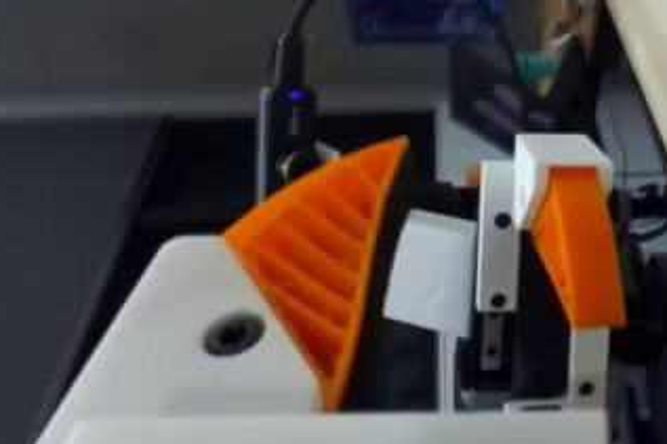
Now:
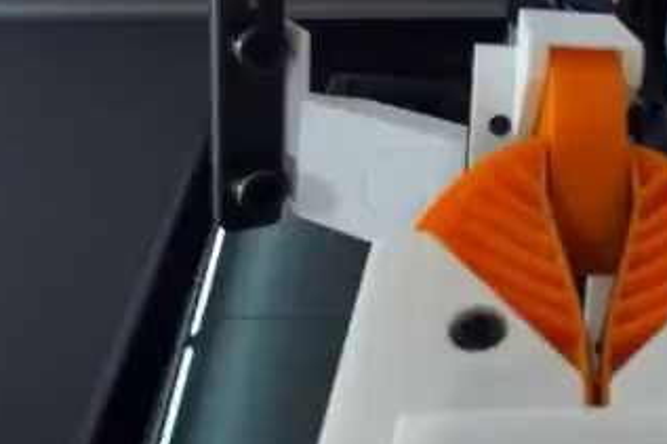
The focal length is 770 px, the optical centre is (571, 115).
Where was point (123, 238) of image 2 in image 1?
[34, 350]
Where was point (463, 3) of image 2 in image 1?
[402, 96]
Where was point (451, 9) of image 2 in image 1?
[390, 102]
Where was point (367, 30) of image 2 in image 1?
hidden
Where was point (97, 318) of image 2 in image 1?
[3, 439]
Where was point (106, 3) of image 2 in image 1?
[23, 104]
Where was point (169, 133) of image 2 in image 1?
[86, 236]
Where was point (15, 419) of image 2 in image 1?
out of view
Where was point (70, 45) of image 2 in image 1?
out of view
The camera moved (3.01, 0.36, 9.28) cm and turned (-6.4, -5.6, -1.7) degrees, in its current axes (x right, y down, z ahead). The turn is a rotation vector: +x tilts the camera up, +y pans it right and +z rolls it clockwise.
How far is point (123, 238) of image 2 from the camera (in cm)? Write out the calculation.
Same point in image 1: (34, 350)
Lens distortion: small
Corrected for the turn = (34, 350) rotated by (6.4, 5.6, 1.7) degrees = (146, 234)
Disparity in x = 146 − 123 = 23 px
Pixels from centre = 146 − 571 = -425 px
Depth = (focal length × move right − pixels from centre × move ahead) / disparity = (770 × 3.01 − (-425) × 9.28) / 23 = (2317.7 − (-3944)) / 23 = 6261.7 / 23 = 272.2 cm
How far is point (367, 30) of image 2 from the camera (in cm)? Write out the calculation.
Same point in image 1: hidden, so can't triangulate
Depth ≈ 312.5 cm
